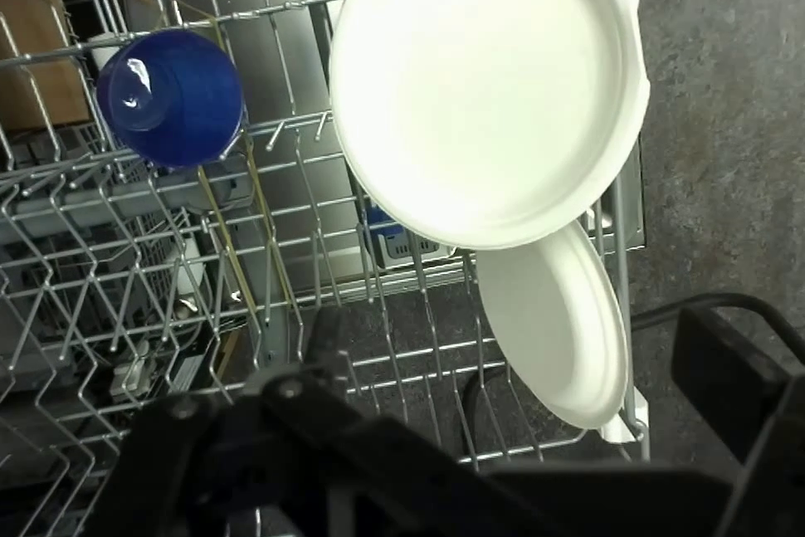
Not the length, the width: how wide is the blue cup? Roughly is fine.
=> Around 77 millimeters.
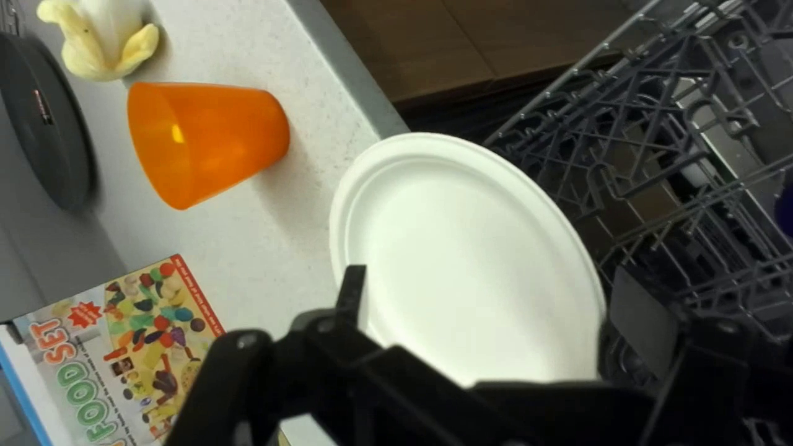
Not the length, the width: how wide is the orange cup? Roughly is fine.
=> Around 66 millimeters.
